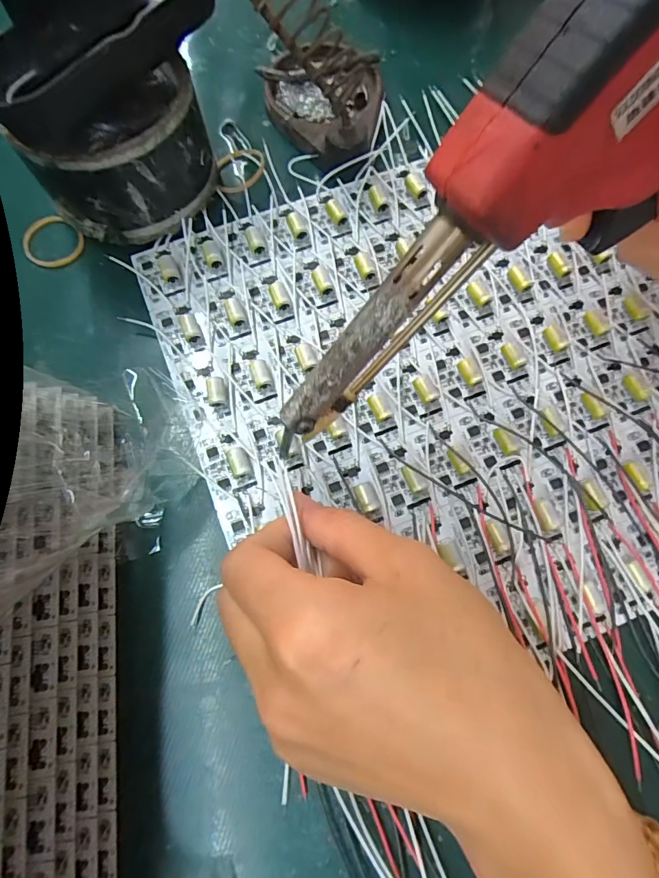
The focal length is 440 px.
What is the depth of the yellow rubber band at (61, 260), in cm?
22.8
